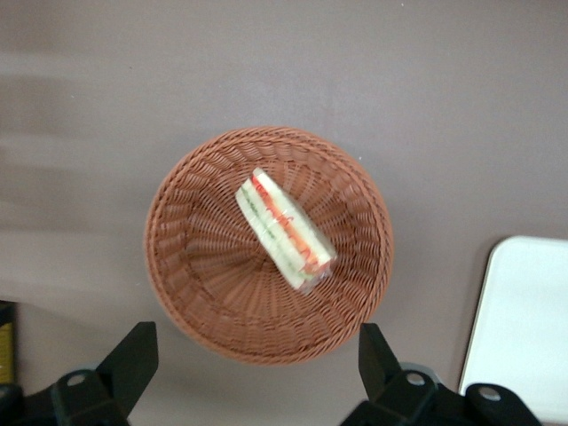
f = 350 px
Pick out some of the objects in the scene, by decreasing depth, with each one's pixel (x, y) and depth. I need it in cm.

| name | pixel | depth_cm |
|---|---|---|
| brown wicker basket | [209, 271] | 45.6 |
| wrapped sandwich | [302, 254] | 33.6 |

